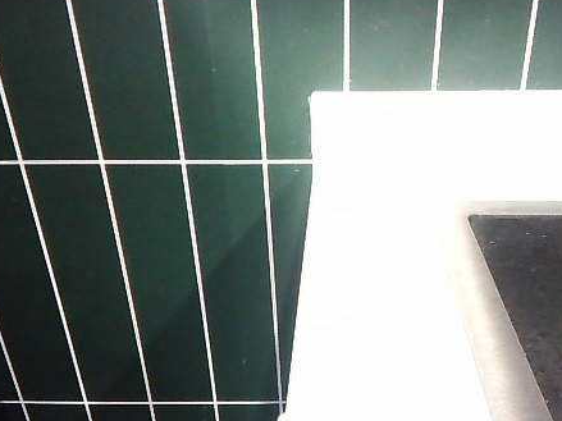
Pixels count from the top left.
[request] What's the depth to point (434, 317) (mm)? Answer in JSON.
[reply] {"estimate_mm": 302}
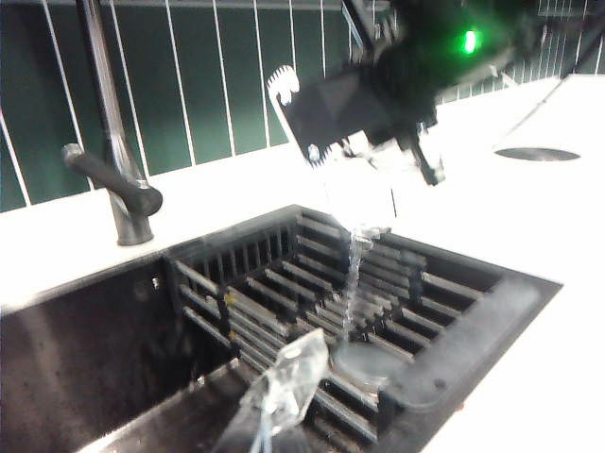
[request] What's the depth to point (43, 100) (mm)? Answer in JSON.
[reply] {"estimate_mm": 517}
